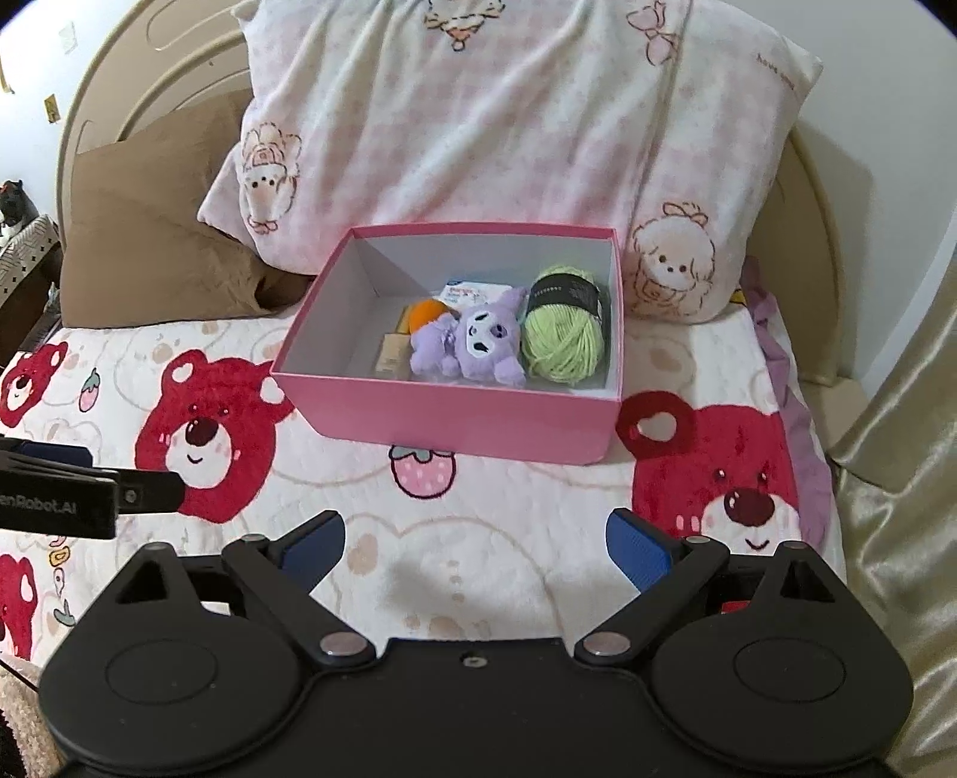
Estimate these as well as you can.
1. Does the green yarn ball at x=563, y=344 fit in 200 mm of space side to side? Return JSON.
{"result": true}
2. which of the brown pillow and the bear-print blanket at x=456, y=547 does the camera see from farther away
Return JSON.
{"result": "brown pillow"}
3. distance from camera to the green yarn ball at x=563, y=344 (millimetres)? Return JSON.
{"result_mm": 379}
